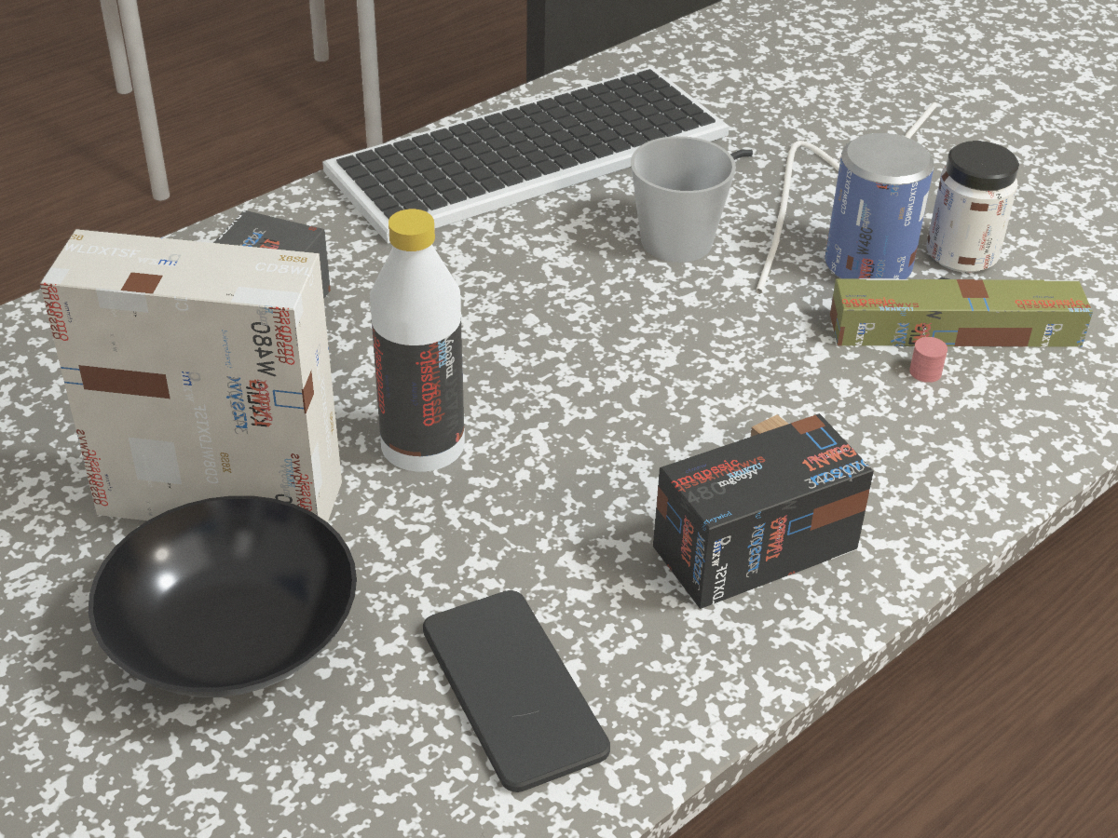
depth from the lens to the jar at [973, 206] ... 1.28 m
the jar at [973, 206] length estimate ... 0.11 m
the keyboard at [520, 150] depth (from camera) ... 1.43 m
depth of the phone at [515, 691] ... 0.98 m
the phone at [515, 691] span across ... 0.07 m
